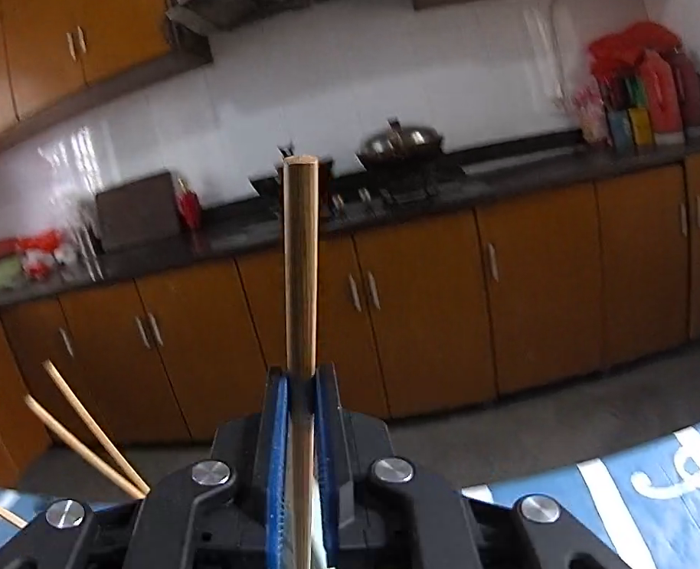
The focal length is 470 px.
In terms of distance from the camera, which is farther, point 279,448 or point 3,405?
point 3,405

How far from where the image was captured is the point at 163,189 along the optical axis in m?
1.933

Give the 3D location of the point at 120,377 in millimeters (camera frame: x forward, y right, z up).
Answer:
(1633, -866, -367)

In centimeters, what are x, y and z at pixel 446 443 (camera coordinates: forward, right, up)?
(148.5, 32.4, -52.5)

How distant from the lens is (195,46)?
5.346 feet

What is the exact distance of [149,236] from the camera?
1.958 metres

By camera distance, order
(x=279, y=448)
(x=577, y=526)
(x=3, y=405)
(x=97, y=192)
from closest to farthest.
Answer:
(x=577, y=526) < (x=279, y=448) < (x=3, y=405) < (x=97, y=192)

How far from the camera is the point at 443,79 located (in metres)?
1.782

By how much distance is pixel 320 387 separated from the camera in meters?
0.110

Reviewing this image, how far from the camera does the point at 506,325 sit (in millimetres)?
1481

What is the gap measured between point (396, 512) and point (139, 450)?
1996 mm

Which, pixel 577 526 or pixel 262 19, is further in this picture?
pixel 262 19

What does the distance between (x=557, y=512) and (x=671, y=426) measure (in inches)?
61.01

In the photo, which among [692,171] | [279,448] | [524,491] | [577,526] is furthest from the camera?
[692,171]

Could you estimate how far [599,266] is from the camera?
139.8 cm

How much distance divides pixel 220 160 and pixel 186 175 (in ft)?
0.584

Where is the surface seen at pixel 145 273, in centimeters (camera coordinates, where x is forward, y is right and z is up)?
(149.4, -68.6, 3.5)

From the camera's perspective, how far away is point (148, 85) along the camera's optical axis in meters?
1.804

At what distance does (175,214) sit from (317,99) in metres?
0.787

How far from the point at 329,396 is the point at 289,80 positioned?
76.29 inches

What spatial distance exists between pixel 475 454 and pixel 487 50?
153.9cm

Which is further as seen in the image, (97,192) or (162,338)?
(97,192)

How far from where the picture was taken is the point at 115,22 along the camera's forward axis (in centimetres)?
142.1
